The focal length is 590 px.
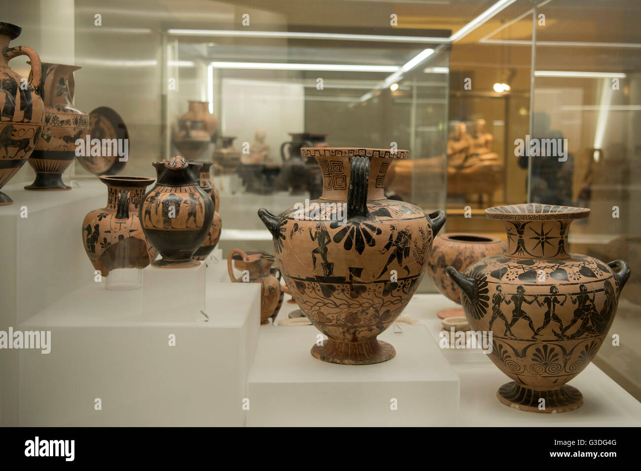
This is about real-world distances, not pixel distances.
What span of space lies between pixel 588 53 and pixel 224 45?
2.23 metres

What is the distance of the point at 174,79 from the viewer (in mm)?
3971

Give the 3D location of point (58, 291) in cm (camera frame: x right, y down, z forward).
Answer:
(-102, 22, 229)

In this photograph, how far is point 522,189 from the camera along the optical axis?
13.6 feet

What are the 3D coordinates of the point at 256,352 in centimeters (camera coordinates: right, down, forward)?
(-24, 44, 223)

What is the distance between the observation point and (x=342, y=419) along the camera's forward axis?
191 centimetres

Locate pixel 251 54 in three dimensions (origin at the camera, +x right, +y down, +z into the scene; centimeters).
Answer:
(-46, -121, 393)

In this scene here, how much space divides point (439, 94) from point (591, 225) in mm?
1569

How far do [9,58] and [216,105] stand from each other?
1952mm

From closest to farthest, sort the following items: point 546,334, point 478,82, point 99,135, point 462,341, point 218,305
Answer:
point 546,334, point 218,305, point 462,341, point 99,135, point 478,82

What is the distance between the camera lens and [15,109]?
6.56 ft

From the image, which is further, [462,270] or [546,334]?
[462,270]

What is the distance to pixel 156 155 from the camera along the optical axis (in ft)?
13.1

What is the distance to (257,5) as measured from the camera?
3682 mm

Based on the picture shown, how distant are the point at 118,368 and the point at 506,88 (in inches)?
131

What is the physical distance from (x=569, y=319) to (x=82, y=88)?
3033mm

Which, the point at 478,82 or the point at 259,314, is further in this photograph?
the point at 478,82

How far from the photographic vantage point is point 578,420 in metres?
1.98

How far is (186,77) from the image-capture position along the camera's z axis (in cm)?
397

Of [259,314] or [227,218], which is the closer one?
[259,314]

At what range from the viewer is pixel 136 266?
2.51 m

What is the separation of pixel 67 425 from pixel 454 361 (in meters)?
1.52

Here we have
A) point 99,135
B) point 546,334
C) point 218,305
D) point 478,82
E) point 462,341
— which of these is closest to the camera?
point 546,334
